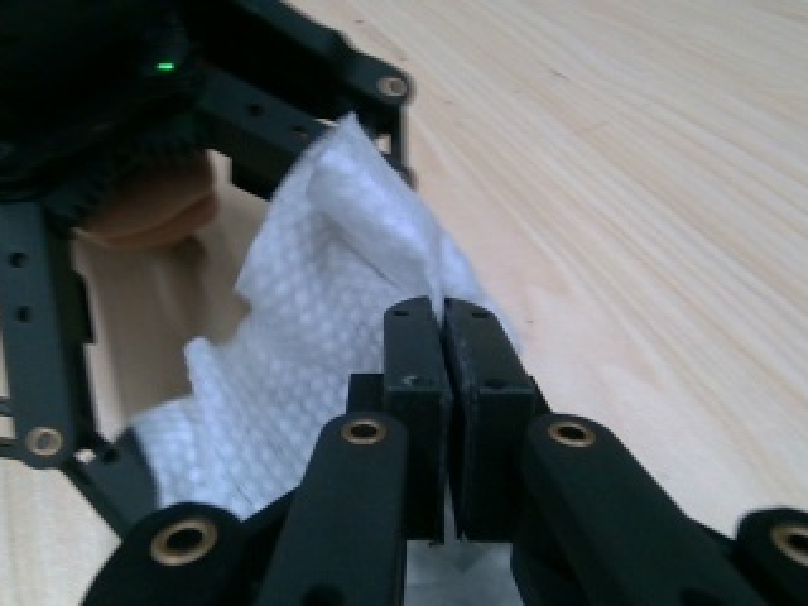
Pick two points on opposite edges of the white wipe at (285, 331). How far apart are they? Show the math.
Actual span ≈ 6.5 cm
Endpoints: (146, 459), (423, 207)
Span in the image = √((423 - 146)² + (459 - 207)²) = 374 px
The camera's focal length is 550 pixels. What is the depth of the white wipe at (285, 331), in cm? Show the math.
Distance from the camera = focal length · actual span / span in the image = 550 · 6.5 / 374 = 9.6 cm
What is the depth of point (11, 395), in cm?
9.8
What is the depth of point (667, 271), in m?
0.184
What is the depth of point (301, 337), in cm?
10.0
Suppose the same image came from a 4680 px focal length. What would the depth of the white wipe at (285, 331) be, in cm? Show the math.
Distance from the camera = focal length · actual span / span in the image = 4680 · 6.5 / 374 = 81.3 cm
